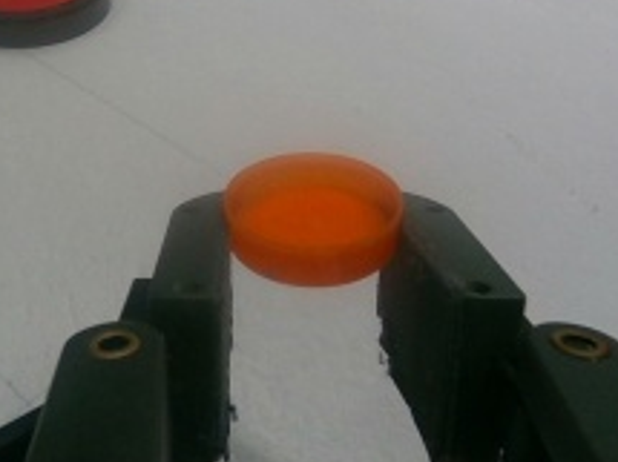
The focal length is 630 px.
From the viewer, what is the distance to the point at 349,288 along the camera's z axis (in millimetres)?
181

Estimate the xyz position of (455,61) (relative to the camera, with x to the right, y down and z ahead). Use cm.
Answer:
(6.1, -7.1, 26.5)

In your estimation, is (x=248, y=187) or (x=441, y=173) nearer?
(x=248, y=187)

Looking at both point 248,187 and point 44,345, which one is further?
point 44,345

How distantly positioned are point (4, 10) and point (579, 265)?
0.231 meters

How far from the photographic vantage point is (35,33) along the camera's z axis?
0.785 feet

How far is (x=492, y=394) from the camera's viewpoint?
78mm

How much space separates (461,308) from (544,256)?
134 millimetres

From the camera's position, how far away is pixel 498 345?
76 mm

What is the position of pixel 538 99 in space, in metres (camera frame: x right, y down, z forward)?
(0.090, -0.052, 0.253)

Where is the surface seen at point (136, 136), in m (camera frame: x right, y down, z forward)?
(-0.061, -0.033, 0.215)

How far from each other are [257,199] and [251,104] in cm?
13.8

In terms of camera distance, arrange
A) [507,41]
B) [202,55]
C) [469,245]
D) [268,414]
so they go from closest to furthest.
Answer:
1. [469,245]
2. [268,414]
3. [202,55]
4. [507,41]

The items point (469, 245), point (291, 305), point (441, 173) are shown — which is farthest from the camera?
point (441, 173)

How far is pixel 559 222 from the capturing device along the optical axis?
20.7 centimetres

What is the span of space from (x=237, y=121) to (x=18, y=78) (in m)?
0.088

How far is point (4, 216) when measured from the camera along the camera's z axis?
18.4cm

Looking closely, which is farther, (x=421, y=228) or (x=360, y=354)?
(x=360, y=354)

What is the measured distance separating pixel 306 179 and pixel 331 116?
0.426 ft

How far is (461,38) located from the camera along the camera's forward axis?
0.277 metres

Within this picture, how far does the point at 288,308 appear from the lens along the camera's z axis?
174 mm

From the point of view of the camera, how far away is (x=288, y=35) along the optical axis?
26.7 centimetres

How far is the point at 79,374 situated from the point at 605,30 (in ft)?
0.983
